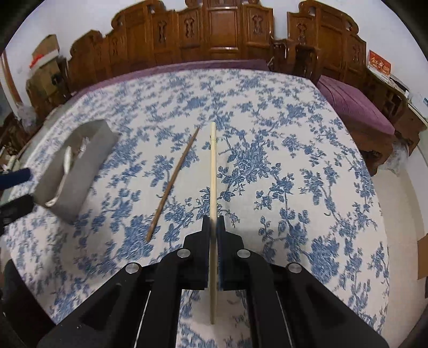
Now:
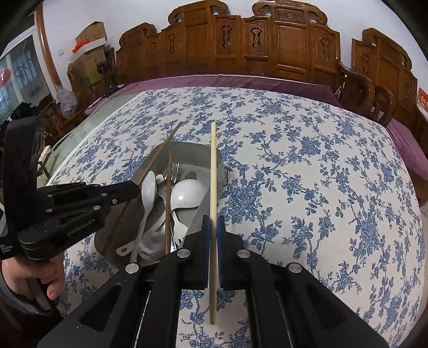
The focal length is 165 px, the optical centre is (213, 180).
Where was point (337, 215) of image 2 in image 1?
[206, 148]
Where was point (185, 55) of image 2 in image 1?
[127, 55]
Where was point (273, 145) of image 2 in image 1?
[162, 110]
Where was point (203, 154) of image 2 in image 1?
[100, 126]
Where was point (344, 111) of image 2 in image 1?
[257, 72]
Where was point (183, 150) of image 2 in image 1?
[90, 128]
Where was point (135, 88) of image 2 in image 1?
[85, 93]
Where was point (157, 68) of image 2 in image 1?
[104, 71]
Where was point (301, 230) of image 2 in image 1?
[163, 164]
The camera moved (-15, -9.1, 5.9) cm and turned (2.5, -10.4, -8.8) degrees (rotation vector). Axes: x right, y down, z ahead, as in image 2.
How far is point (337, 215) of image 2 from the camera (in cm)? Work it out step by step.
In image 1: (206, 148)
Lens distortion: too large to triangulate
Depth ≈ 20.0 cm
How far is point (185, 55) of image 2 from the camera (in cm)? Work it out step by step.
In image 1: (127, 55)
Lens distortion: too large to triangulate
Depth ≈ 103.6 cm
